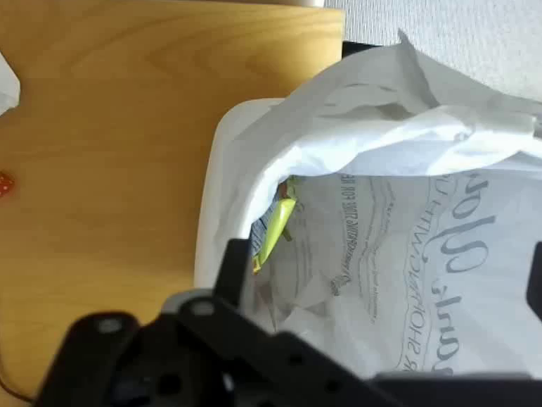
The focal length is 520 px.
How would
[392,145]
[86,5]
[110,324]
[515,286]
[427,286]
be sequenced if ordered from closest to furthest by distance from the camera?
1. [110,324]
2. [392,145]
3. [515,286]
4. [427,286]
5. [86,5]

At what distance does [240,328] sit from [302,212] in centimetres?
42.3

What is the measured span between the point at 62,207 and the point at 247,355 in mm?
432

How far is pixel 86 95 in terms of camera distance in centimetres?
45.4

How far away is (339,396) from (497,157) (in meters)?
0.190

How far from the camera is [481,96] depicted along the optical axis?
23.2 cm

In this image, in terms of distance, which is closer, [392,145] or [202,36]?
[392,145]

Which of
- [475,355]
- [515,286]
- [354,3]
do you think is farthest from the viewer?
[354,3]

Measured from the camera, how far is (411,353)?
387 mm

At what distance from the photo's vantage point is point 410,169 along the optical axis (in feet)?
0.831

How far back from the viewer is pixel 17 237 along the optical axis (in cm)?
48.1

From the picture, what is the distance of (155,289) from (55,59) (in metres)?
0.236

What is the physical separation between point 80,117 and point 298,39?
0.208m

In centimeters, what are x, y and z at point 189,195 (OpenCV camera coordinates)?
(-7.9, -0.8, 50.6)

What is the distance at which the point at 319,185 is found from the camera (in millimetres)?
507

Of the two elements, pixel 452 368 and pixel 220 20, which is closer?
pixel 452 368

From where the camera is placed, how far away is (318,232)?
51.5 centimetres

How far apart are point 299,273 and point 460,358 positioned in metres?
0.189

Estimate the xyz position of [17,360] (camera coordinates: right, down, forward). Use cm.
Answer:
(-24.9, 15.6, 52.2)

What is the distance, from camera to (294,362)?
3.50 inches

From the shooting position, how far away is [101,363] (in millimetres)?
96

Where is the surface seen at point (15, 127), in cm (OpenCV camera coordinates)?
(-21.7, -6.4, 45.0)

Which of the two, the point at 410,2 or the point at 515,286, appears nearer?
the point at 515,286
